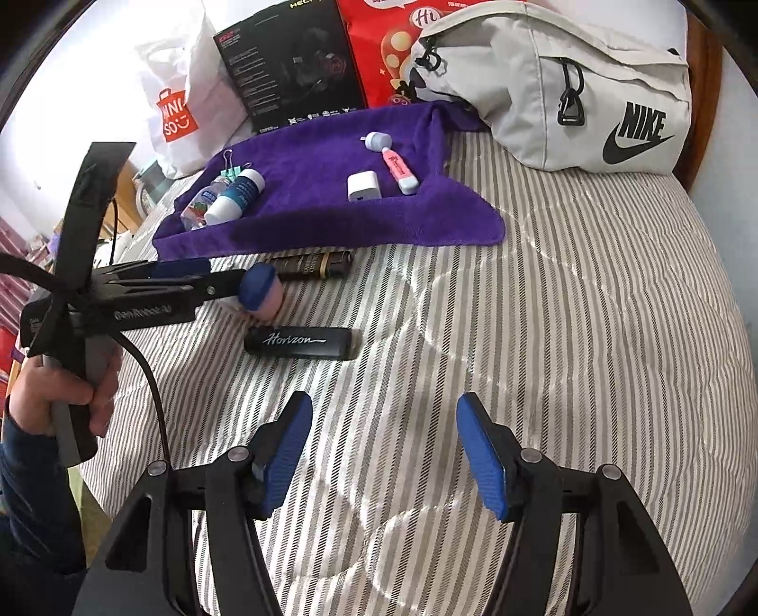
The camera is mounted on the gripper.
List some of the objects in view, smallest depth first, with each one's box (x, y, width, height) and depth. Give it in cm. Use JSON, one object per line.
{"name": "dark brown tube", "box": [268, 251, 84, 30], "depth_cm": 20.8}
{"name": "white charger", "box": [347, 171, 34, 31], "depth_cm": 21.7}
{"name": "white blue bottle", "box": [205, 169, 60, 57], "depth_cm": 25.6}
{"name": "clear plastic bottle", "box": [180, 176, 52, 55], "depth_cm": 26.8}
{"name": "purple towel", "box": [153, 102, 352, 158], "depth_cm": 30.4}

